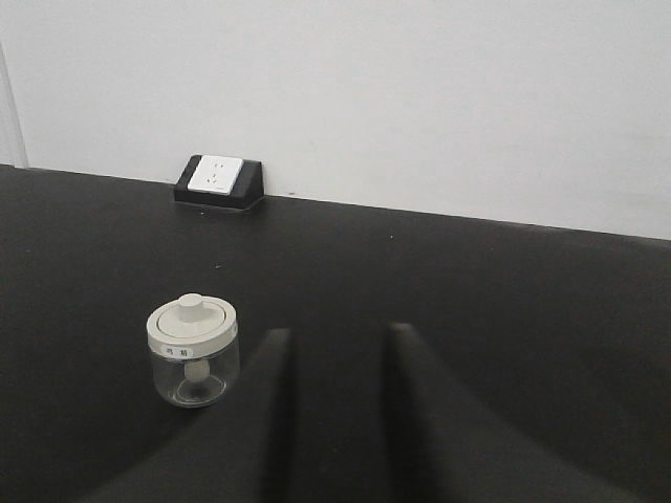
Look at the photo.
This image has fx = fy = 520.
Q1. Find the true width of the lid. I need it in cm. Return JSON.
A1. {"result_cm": 7.9}

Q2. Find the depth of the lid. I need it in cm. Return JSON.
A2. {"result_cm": 47.0}

